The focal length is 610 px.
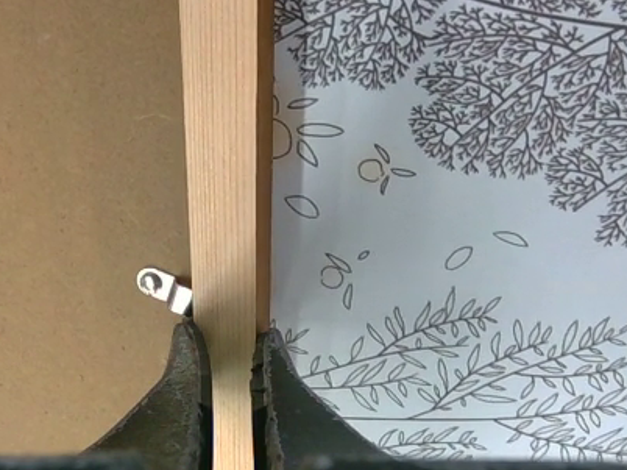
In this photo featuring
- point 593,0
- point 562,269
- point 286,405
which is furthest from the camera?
point 562,269

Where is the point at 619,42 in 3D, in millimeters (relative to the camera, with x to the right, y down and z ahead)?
(60, -38, 129)

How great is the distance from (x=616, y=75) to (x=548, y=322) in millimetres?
57

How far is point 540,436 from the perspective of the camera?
6.48 inches

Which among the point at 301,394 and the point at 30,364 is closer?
the point at 301,394

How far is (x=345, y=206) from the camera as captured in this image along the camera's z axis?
0.147 m

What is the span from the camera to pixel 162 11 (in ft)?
0.431

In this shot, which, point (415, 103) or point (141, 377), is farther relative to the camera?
point (141, 377)

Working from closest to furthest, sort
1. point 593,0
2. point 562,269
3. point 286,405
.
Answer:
point 286,405, point 593,0, point 562,269

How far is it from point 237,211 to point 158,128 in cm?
2.9

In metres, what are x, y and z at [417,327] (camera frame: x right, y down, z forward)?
(0.026, 0.023, 0.156)

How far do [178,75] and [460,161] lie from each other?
6.5 centimetres

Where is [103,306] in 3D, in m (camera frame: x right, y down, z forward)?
(-0.054, 0.019, 0.153)

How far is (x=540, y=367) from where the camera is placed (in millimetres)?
157

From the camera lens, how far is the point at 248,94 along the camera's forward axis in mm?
125

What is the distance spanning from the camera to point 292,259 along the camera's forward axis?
0.153 m

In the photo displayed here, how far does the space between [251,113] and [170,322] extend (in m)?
0.060

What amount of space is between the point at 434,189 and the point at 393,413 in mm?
63

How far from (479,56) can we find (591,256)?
52 mm

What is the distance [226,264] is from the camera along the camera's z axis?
13.3 centimetres

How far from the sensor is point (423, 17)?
0.429ft

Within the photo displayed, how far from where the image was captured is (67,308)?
6.02 inches
